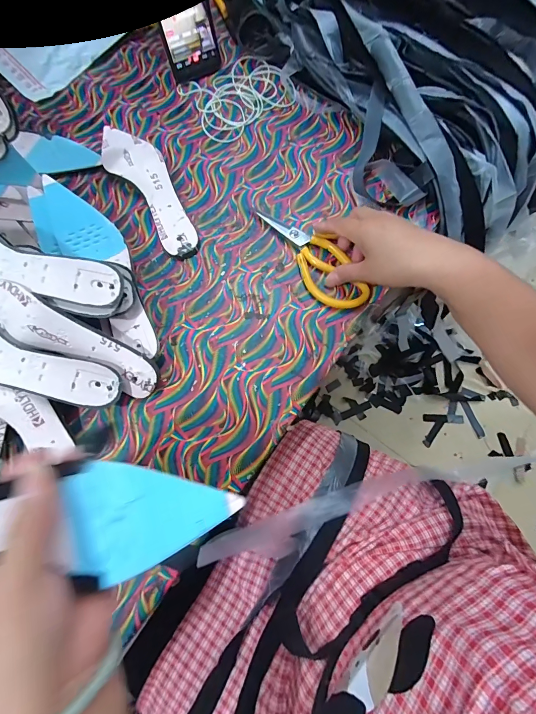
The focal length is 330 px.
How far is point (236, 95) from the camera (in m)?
0.488
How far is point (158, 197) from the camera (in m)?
0.423
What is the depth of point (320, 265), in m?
0.404
